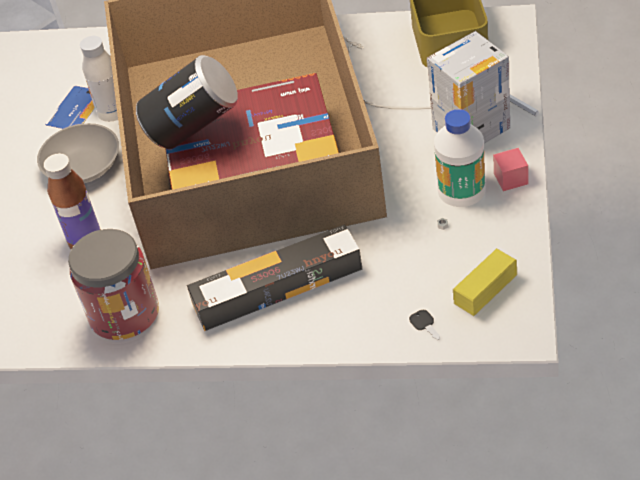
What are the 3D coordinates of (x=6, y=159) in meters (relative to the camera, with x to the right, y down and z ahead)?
(-0.427, -0.110, 1.769)

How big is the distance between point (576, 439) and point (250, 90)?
0.814 metres

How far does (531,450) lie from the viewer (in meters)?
2.068

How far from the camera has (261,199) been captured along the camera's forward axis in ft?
5.080

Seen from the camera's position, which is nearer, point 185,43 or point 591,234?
point 185,43

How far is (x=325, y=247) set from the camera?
1538 millimetres

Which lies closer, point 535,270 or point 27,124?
point 535,270

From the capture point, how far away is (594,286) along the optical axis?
227.6cm

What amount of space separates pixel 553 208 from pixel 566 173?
3.73 inches

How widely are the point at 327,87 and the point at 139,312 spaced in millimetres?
461

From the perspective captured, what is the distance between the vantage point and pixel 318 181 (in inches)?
60.80

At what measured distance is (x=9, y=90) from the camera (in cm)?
186.9

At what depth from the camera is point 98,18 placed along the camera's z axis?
2.976m

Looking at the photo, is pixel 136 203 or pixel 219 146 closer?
pixel 136 203

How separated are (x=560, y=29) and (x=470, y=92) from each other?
1.227 meters

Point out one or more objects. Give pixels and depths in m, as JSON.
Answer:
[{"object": "bottle", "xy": [99, 77], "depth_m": 1.737}, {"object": "block", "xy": [511, 169], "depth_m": 1.593}]

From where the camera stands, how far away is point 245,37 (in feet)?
6.120

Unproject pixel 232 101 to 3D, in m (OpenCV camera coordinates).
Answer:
(-0.107, -0.169, 1.580)
